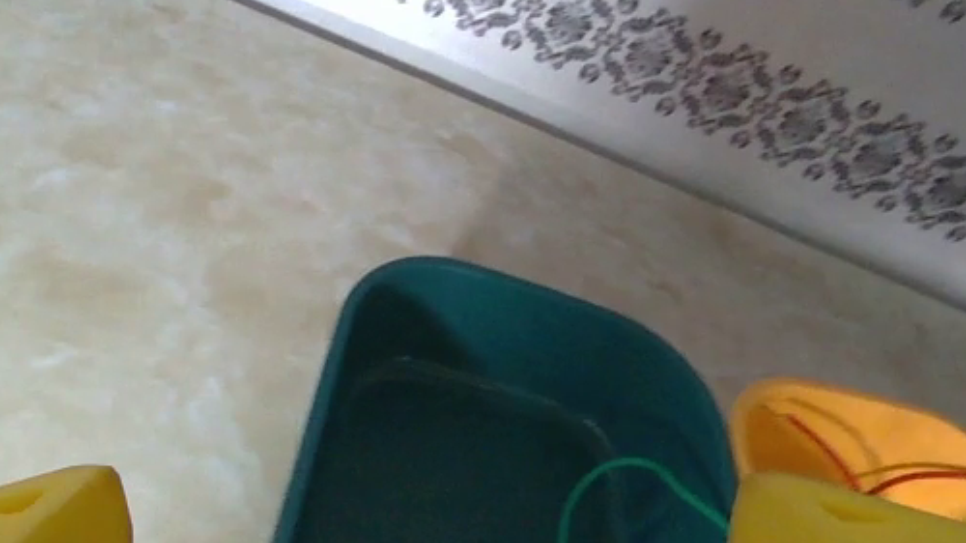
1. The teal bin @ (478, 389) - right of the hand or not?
yes
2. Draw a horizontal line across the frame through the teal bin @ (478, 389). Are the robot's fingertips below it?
yes
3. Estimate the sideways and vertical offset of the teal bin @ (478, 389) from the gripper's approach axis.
right: 0.9 inches / down: 5.9 inches
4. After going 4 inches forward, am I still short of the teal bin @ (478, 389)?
yes
